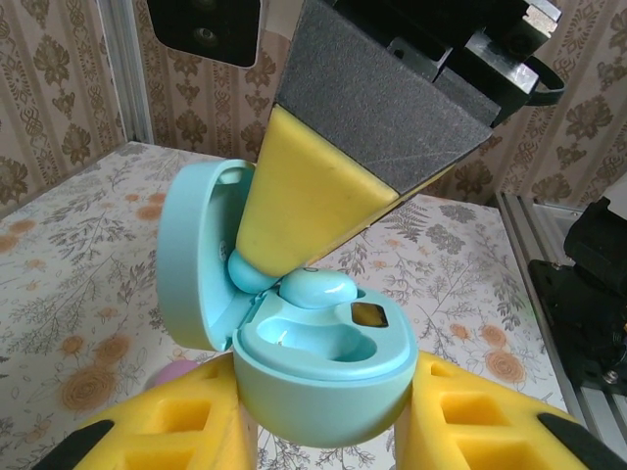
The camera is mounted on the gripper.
Can you tell how far point <123, 186> is from the camera?
a) 24.0 inches b) 93.6 inches c) 47.4 inches
a)

Is point <304, 84> or point <533, 336> the nearer one?
a) point <304, 84> b) point <533, 336>
a)

How far is point <515, 23> from where the picture was taken?
a) 6.5 inches b) 10.9 inches c) 3.9 inches d) 2.3 inches
c)

How much farther from the viewer is point <132, 24> than point <218, 398>?
a) 13.1 inches b) 24.0 inches
b)

Point <169, 371> — depth?
a) 13.4 inches b) 7.0 inches
a)

Please compute the straight-line distance between point <218, 398> and point <123, 186>.
a) 50.5 inches b) 24.5 inches
b)

